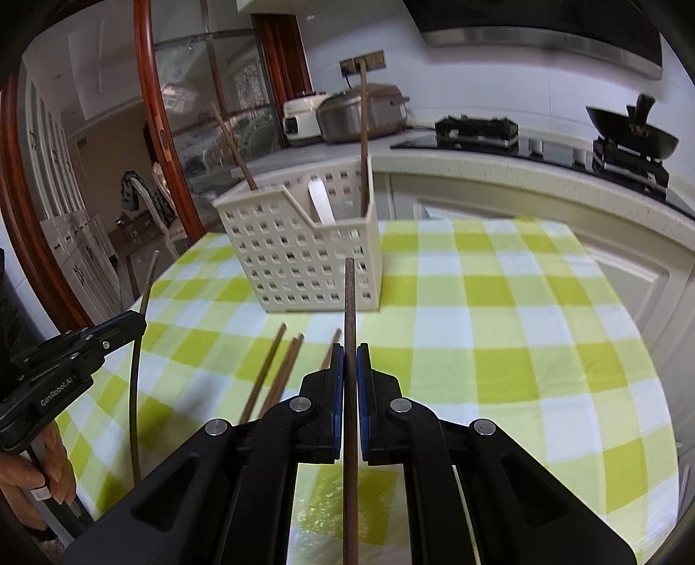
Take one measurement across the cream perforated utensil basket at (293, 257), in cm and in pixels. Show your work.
Physical size ~ 16.4 cm
Opposite edges: (290, 168), (307, 311)
Size in pixels = sqrt((307 - 290)**2 + (311 - 168)**2) = 144 px
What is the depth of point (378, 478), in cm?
15.1
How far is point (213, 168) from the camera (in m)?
1.09
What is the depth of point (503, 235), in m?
0.37
